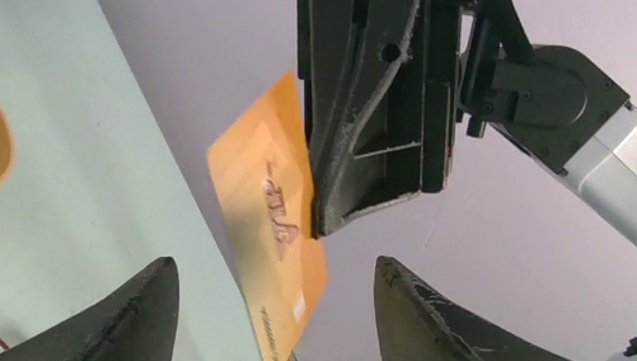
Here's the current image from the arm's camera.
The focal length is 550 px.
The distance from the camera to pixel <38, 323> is 31 cm.
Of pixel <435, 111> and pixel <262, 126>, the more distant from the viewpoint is pixel <435, 111>.
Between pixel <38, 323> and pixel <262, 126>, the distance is 24 cm.
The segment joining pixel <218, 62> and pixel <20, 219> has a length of 39 cm.
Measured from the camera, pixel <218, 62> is 67 cm away.
